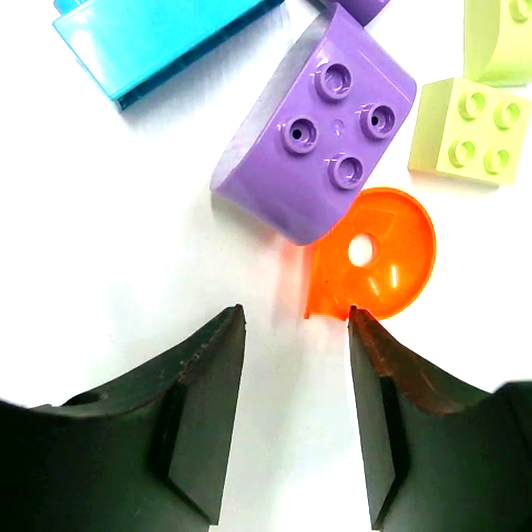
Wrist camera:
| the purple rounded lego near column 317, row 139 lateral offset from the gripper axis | right: 0.007 metres |
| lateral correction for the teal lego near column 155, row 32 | left |
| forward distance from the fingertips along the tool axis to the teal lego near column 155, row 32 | 0.024 metres |
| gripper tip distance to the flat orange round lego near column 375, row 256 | 0.040 metres |
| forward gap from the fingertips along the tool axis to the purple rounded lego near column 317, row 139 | 0.012 metres |
